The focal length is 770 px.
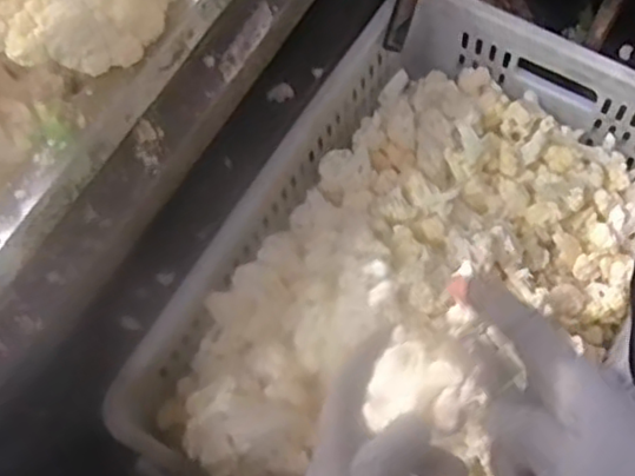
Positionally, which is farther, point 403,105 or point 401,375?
point 403,105

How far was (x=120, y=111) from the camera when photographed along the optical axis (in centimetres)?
50.9

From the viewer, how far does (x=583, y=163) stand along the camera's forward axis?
2.422 ft

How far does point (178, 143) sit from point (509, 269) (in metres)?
0.298

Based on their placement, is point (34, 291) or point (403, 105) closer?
point (34, 291)

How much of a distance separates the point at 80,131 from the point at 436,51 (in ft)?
1.460

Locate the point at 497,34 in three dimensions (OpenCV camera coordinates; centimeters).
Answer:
(17.9, -20.0, 75.7)

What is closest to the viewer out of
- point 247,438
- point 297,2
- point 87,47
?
point 87,47

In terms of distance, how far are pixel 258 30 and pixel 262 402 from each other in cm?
28.2

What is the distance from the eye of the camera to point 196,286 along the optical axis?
660 millimetres

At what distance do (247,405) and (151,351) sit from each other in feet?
0.322

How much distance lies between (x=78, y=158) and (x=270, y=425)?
229mm

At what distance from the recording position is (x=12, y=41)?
1.511 ft

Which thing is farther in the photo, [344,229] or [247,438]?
[344,229]

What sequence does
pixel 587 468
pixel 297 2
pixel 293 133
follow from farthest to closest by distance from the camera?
pixel 293 133
pixel 297 2
pixel 587 468

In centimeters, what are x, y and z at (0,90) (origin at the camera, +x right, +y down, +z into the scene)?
(-19.8, -9.2, 51.8)

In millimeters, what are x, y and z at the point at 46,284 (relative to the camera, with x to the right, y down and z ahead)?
(-174, 31, 522)

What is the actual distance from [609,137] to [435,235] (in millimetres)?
228

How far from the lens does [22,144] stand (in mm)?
499

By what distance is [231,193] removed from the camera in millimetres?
731

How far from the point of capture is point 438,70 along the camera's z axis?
2.757 feet

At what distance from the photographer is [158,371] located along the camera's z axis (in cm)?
64.9

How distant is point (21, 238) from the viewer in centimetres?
47.4
